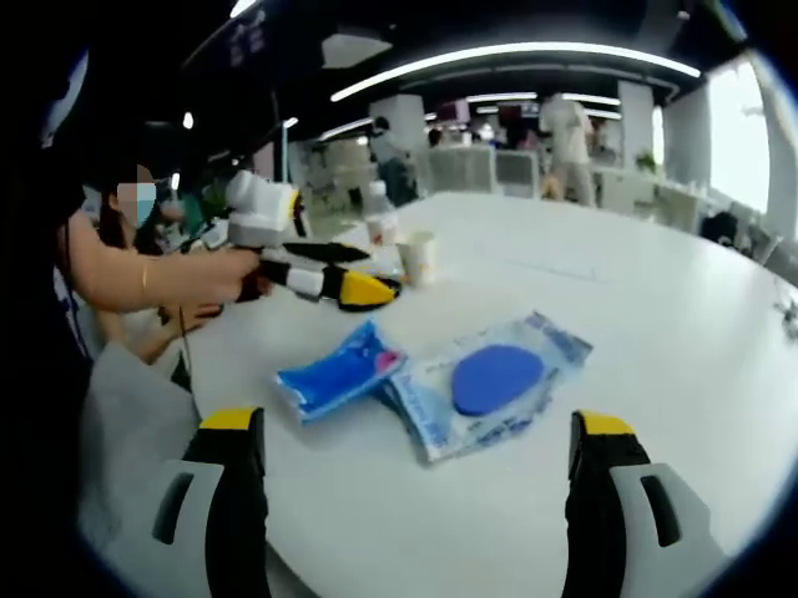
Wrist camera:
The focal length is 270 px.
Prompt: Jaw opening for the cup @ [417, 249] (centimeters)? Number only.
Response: 5.6

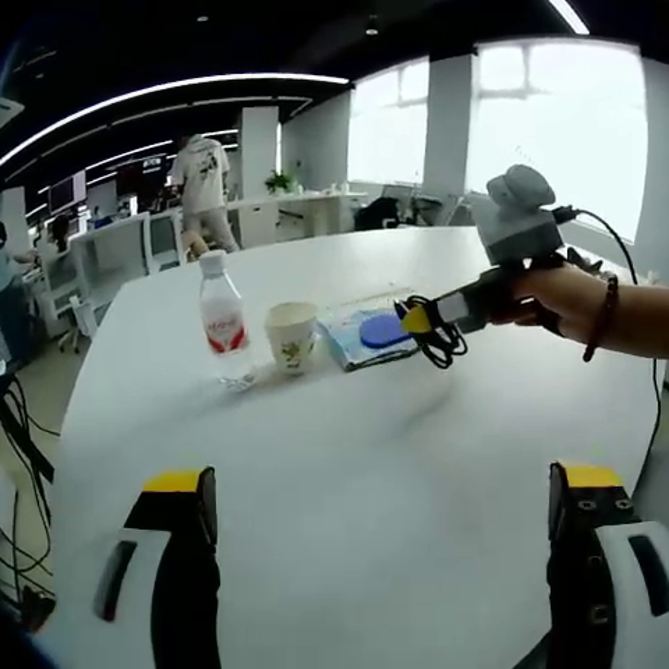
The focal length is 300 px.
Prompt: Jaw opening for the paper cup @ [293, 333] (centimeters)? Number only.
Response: 5.8

